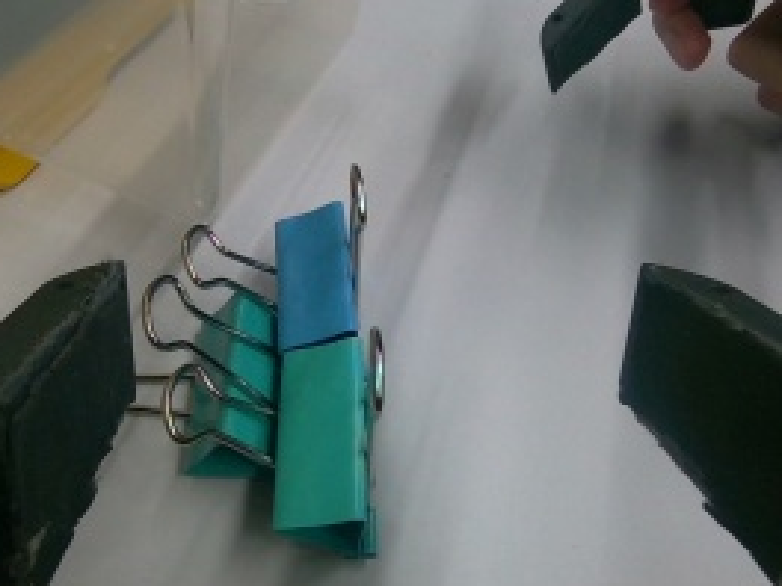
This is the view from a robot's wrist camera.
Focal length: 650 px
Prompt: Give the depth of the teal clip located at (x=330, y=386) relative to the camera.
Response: Estimated at 5.8 inches.

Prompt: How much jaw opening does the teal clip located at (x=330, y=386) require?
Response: About 0.8 inches across.

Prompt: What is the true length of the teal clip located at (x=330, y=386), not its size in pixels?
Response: That's around 1.7 inches.

